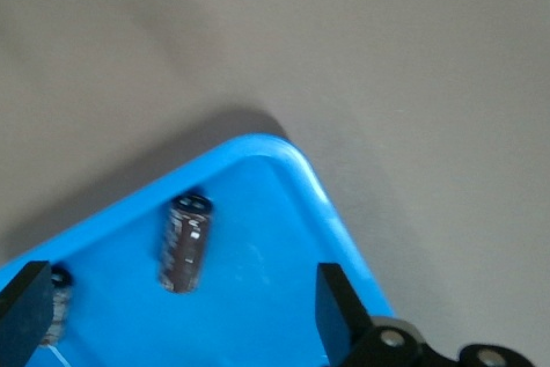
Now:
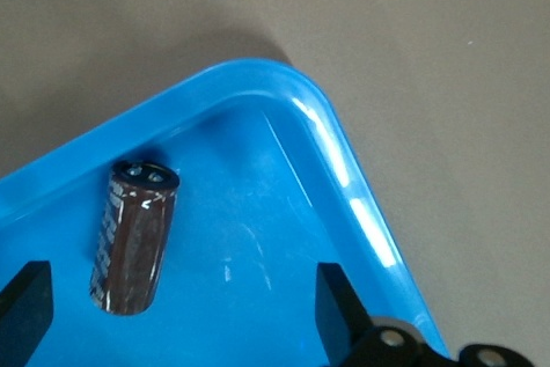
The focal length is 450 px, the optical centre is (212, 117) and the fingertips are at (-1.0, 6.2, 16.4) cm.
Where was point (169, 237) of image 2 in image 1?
[207, 243]
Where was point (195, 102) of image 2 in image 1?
[223, 160]
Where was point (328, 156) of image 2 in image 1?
[308, 193]
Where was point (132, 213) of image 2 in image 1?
[186, 229]
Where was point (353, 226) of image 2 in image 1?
[327, 236]
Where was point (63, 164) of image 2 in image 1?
[143, 201]
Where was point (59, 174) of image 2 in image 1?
[140, 206]
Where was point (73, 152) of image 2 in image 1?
[149, 193]
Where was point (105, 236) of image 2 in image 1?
[168, 244]
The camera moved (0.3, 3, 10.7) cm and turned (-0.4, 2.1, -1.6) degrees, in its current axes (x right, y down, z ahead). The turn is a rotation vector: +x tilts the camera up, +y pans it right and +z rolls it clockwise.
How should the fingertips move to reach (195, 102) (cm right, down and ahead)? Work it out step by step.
In image 1: (223, 160)
Lens distortion: small
With the camera's turn undone = (223, 160) rotated by (0.4, -2.1, 1.6) degrees = (205, 157)
Shift in y = 157 - 102 = 55 px
Pixels from centre = 157 - 117 = 40 px
Depth = (focal length * move down - pixels from centre * move ahead) / shift = (450 * 3 - 40 * 10.7) / 55 = (1350 - 428) / 55 = 922 / 55 = 16.8 cm
Right of the camera = (x - centre x) * depth / focal length = (195 - 212) * 16.8 / 450 = -0.6 cm
Down from the camera = (y - centre y) * depth / focal length = (102 - 117) * 16.8 / 450 = -0.6 cm
From the fingertips = (right, down, depth) - fingertips = (-0.6, -0.6, 16.8) - (-1.0, 6.2, 16.4) = (0.4, -6.8, 0.4) cm
Would closing now pinch that exact spot? no
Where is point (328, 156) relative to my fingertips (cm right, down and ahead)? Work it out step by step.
In image 1: (308, 193)
Lens distortion: small
With the camera's turn undone = (308, 193) rotated by (0.4, -2.1, 1.6) degrees = (289, 192)
Shift in x = 289 - 328 = -39 px
Pixels from centre = 289 - 212 = 77 px
Depth = (focal length * move right - pixels from centre * move ahead) / shift = (450 * 0.3 - 77 * 10.7) / (-39) = (135 - 823.9) / (-39) = -688.9 / (-39) = 17.7 cm
Right of the camera = (x - centre x) * depth / focal length = (328 - 212) * 17.7 / 450 = 4.6 cm
Down from the camera = (y - centre y) * depth / focal length = (156 - 117) * 17.7 / 450 = 1.5 cm
From the fingertips = (right, down, depth) - fingertips = (4.6, 1.5, 17.7) - (-1.0, 6.2, 16.4) = (5.6, -4.7, 1.3) cm
Would closing now pinch that exact spot? no
